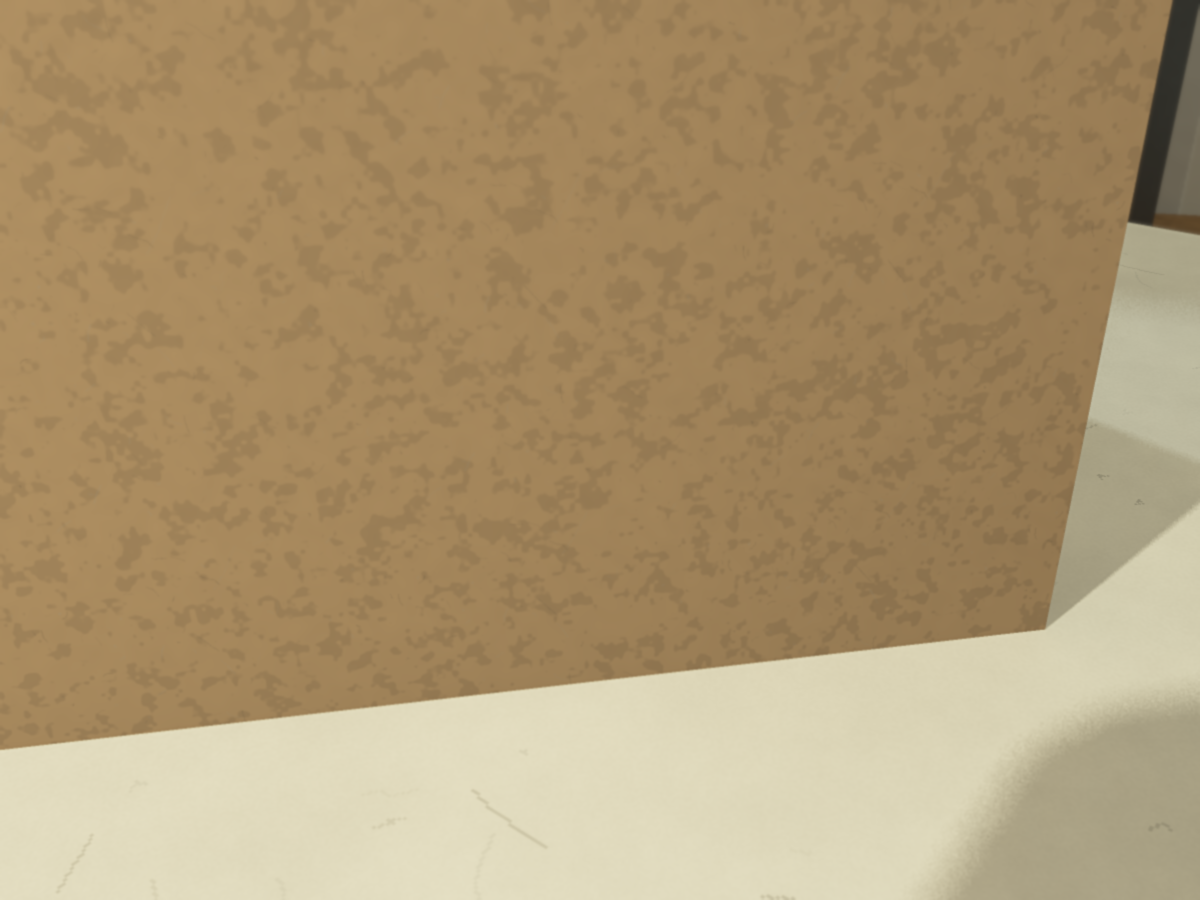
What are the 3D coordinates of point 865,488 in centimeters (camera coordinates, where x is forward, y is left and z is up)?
(23.5, -5.2, -0.7)

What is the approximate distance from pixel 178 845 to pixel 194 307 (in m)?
0.093

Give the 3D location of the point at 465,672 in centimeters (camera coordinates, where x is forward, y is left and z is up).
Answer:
(24.0, 2.7, -4.4)

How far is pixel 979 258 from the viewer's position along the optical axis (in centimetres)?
21.5

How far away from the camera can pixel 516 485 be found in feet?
0.728

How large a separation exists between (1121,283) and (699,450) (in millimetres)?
284

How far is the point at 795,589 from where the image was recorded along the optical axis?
0.799 ft

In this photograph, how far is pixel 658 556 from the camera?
0.769ft

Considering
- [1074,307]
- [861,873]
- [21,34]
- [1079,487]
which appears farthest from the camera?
[1079,487]

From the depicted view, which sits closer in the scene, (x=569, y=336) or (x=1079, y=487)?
(x=569, y=336)

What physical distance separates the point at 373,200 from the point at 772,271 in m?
0.069

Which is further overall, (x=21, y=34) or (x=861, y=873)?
(x=861, y=873)

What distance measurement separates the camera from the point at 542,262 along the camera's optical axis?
0.202 metres

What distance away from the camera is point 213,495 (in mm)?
213

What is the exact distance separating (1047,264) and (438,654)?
136 mm

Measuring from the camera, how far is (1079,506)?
11.98 inches

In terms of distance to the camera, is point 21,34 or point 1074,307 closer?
point 21,34

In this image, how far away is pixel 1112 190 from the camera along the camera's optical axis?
0.213 m

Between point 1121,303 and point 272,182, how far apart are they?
333mm

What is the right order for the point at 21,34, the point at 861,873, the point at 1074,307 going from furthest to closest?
1. the point at 1074,307
2. the point at 861,873
3. the point at 21,34

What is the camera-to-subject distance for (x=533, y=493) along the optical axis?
0.223 m

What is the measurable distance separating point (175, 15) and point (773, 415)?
0.120 metres

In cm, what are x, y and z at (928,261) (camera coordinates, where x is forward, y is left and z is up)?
(21.4, -5.8, 3.3)
